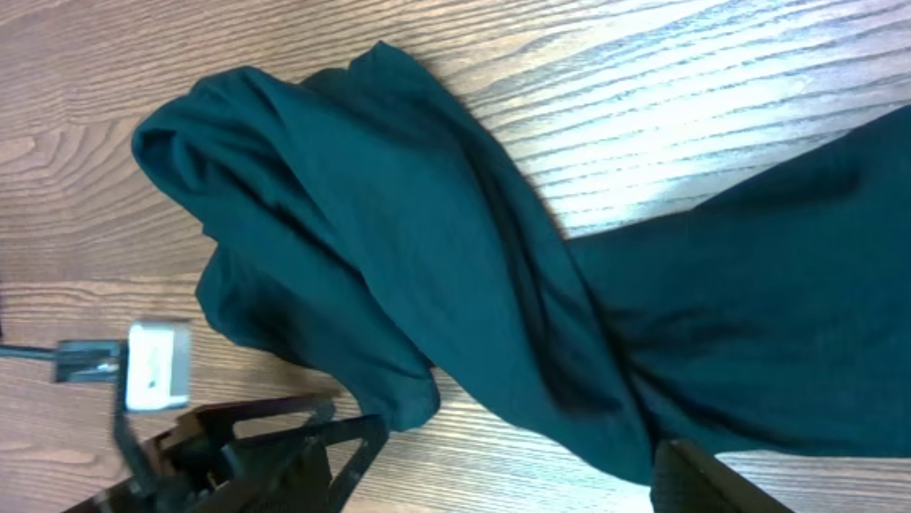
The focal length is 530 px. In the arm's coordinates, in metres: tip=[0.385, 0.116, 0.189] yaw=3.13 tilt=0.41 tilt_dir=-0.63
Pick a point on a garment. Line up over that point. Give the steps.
Garment: pixel (769, 321)
Where the gripper would land: (617, 272)
Gap right in the image ≈ 0.072 m
Gap up in the image ≈ -0.017 m
Image right, in the arm's axes = (cos(yaw), sin(yaw)) = (cos(3.13), sin(3.13)) = (-1.000, 0.012)
Image up, in the arm's axes = (-sin(yaw), cos(yaw)) = (-0.012, -1.000)
Move = gap right × image right + gap up × image up = 0.072 × (-1.000, 0.012) + (-0.017) × (-0.012, -1.000) = (-0.072, 0.018) m
Target = tip + move = (0.385, 0.116) + (-0.072, 0.018) = (0.313, 0.134) m
Distance to move = √((-0.072)² + 0.018²) = 0.074 m
Lined up before moving (within 0.02 m)? 0.074 ≥ 0.02, so no
